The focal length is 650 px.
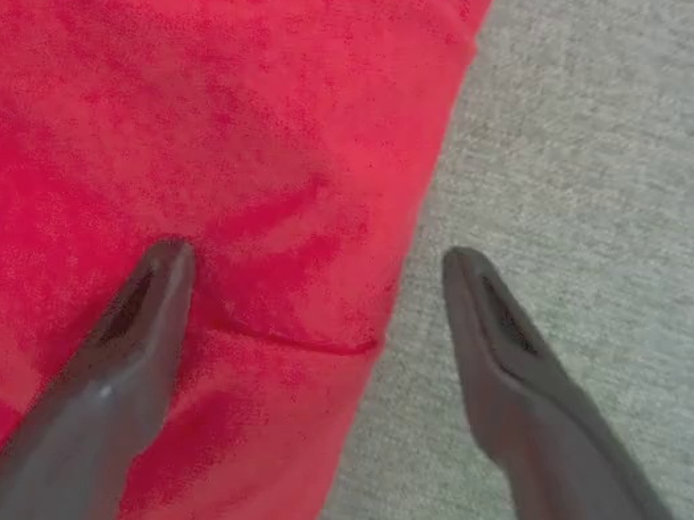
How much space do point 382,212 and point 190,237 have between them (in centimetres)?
3.4

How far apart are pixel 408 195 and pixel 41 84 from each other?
0.214ft

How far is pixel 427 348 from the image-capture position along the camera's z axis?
0.116 m

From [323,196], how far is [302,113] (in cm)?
1.4

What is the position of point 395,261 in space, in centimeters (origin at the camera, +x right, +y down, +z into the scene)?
(0.8, 0.0, 11.0)

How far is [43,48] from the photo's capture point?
0.342 ft

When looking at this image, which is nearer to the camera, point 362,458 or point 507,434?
point 507,434

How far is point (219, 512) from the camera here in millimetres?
115

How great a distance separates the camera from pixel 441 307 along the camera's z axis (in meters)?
0.115

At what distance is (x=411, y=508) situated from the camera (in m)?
0.119

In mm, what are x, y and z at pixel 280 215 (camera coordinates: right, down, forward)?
(-11, -8, 109)

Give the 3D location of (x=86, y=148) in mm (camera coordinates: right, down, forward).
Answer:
(-46, -20, 111)

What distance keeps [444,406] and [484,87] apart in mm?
55

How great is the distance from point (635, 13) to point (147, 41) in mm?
82

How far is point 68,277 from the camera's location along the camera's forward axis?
0.113 metres

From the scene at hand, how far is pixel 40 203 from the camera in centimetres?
11.4

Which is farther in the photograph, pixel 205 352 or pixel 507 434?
pixel 205 352

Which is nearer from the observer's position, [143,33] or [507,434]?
[507,434]

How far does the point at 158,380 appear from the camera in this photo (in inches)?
3.44

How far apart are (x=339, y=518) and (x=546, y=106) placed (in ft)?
0.262

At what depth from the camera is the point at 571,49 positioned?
111 millimetres
